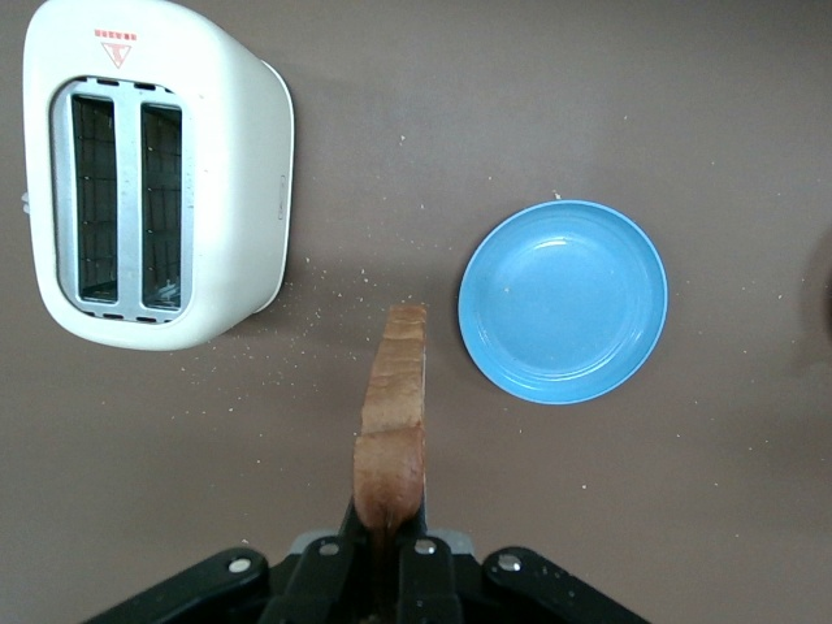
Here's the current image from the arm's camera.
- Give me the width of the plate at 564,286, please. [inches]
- It's about 8 in across.
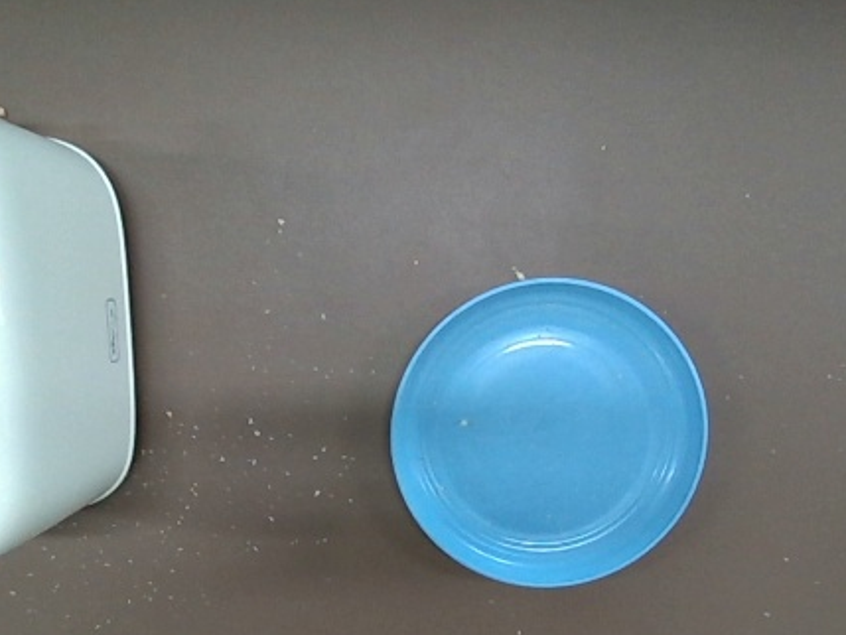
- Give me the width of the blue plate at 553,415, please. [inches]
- It's about 8 in across.
